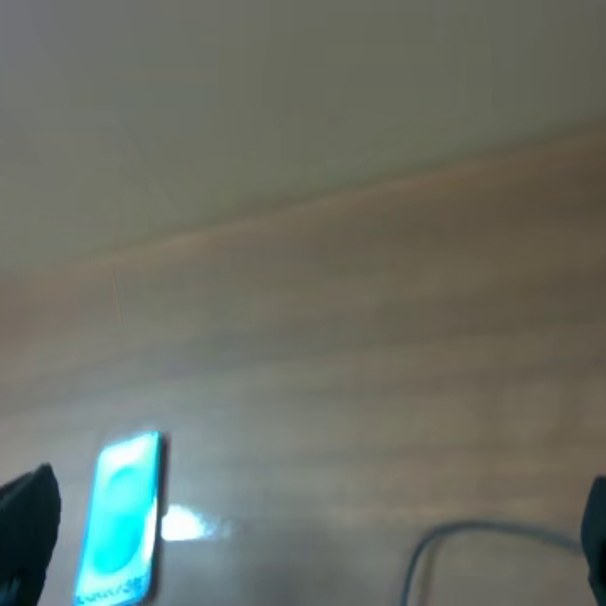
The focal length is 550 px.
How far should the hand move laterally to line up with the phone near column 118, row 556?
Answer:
6.4 inches to the left
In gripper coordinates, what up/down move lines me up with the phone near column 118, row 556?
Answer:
11.6 inches down
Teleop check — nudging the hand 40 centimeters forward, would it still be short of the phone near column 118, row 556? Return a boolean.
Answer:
False
